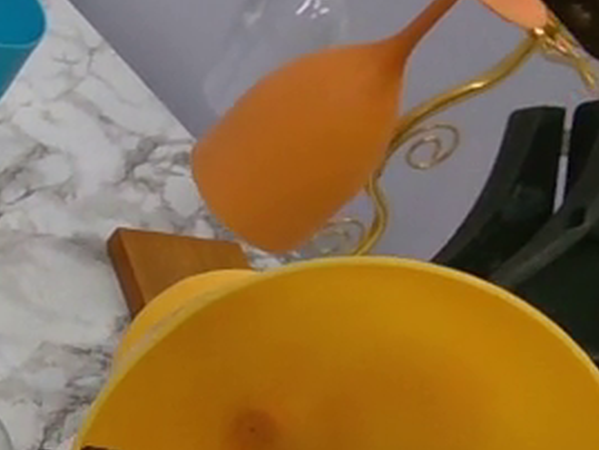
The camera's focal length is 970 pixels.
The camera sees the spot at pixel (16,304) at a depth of 24.7 inches.
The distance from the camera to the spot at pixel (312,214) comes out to 20.2 inches.
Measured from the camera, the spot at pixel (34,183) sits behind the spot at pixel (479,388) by 22.1 inches.
